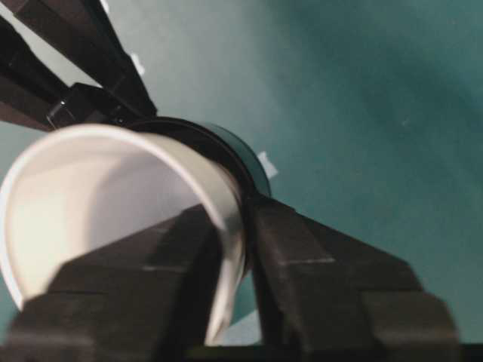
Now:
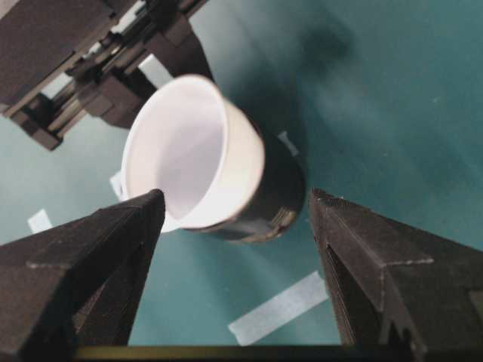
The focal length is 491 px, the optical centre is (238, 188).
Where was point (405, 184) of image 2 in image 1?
[378, 201]
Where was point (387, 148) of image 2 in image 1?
[361, 167]
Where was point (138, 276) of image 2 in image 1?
on the gripper
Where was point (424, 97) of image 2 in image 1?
[394, 119]
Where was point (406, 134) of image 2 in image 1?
[378, 154]
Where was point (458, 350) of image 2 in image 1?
on the gripper
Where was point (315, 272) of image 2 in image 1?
hidden
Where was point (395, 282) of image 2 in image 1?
on the gripper
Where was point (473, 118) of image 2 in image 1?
[439, 139]
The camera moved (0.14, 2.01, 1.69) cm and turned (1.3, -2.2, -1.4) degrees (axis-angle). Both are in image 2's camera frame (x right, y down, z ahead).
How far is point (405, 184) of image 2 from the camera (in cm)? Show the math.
In image 1: (378, 201)
Lens distortion: small
With the camera's turn undone = (378, 201) rotated by (-1.3, 2.2, 1.4) degrees = (398, 216)
Disparity in y = 216 - 184 = 32 px
Pixels from centre = 216 - 188 = 28 px
Depth = (focal length * move down - pixels from centre * move ahead) / disparity = (491 * 2.01 - 28 * 1.69) / 32 = (986.91 - 47.32) / 32 = 939.59 / 32 = 29.4 cm
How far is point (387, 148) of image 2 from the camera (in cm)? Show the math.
In image 1: (361, 167)
Lens distortion: small
With the camera's turn undone = (361, 167) rotated by (-1.3, 2.2, 1.4) degrees = (381, 181)
Disparity in y = 181 - 148 = 33 px
Pixels from centre = 181 - 188 = -7 px
Depth = (focal length * move down - pixels from centre * move ahead) / disparity = (491 * 2.01 - (-7) * 1.69) / 33 = (986.91 - (-11.83)) / 33 = 998.74 / 33 = 30.3 cm
